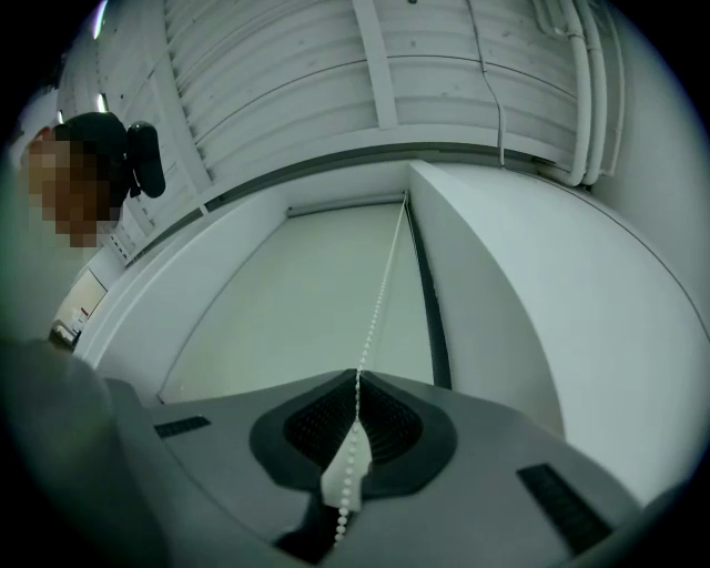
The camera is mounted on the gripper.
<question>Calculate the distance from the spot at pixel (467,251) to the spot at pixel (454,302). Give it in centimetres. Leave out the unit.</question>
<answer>11.1</answer>
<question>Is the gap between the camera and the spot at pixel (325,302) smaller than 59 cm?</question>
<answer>yes</answer>
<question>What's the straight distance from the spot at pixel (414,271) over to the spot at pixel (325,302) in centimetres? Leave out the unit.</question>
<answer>27.8</answer>
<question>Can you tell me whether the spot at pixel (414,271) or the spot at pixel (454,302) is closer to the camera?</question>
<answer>spot at pixel (454,302)</answer>
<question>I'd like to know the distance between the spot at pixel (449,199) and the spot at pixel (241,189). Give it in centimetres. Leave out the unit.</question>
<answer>180.8</answer>
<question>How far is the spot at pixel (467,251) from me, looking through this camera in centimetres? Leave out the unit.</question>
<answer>23.7</answer>
